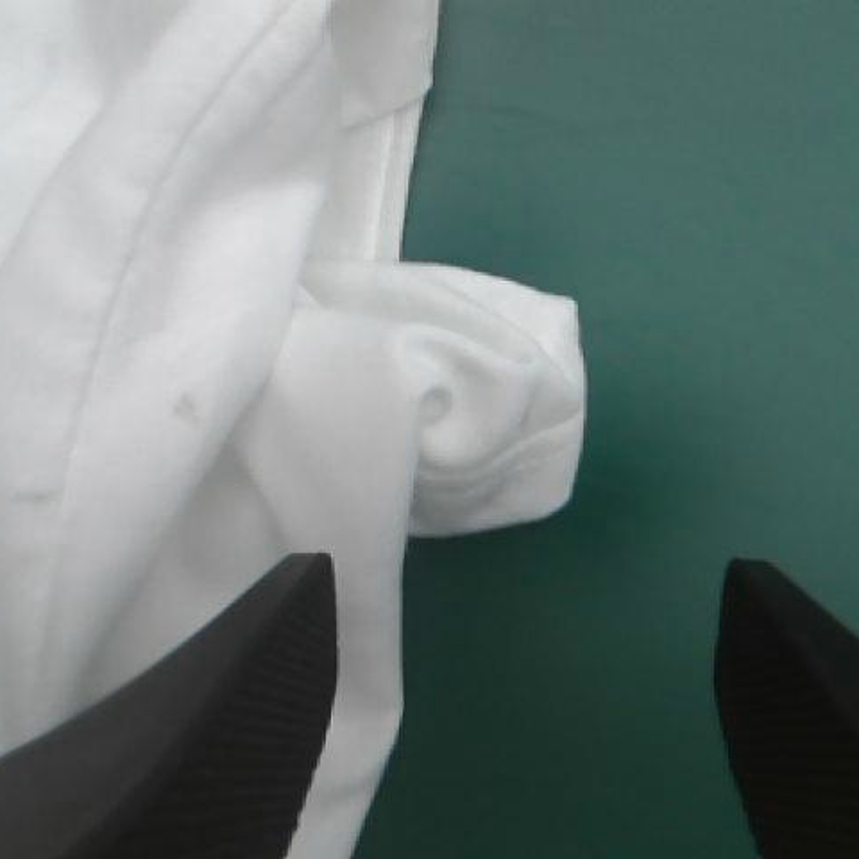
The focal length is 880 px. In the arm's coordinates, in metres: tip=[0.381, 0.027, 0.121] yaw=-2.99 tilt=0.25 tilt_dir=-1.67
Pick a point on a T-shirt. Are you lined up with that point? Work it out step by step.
T-shirt: at (485, 403)
Spot straight below the gripper: (510, 532)
Error right in the picture ≈ -0.005 m
Error up in the picture ≈ 0.027 m
Picture right, in the arm's axes = (cos(yaw), sin(yaw)) = (cos(-2.99), sin(-2.99)) = (-0.989, -0.151)
Picture up, in the arm's axes = (-sin(yaw), cos(yaw)) = (0.151, -0.989)
Move = error right × picture right + error up × picture up = -0.005 × (-0.989, -0.151) + 0.027 × (0.151, -0.989) = (0.009, -0.026) m
Goal = tip + move = (0.381, 0.027) + (0.009, -0.026) = (0.390, 0.001) m
Distance to move = √(0.009² + (-0.026)²) = 0.028 m
Lined up (within 0.02 m)? 0.028 ≥ 0.02, so no
